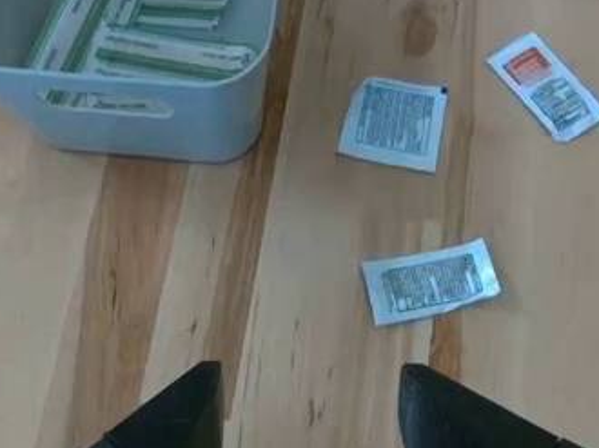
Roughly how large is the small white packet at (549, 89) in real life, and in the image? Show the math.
True size: about 6.3 cm
Edges: (508, 43), (585, 130)
Size in pixels = sqrt((585 - 508)^2 + (130 - 43)^2) = 116 px
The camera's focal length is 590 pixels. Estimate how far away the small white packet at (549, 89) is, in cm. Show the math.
Distance from the camera = focal length * true size / size in pixels = 590 * 6.3 / 116 = 32.0 cm
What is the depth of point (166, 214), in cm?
30.0
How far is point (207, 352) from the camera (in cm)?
28.2
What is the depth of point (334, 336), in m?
0.281
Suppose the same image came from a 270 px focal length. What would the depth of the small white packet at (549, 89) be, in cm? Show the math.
Distance from the camera = focal length * true size / size in pixels = 270 * 6.3 / 116 = 14.7 cm
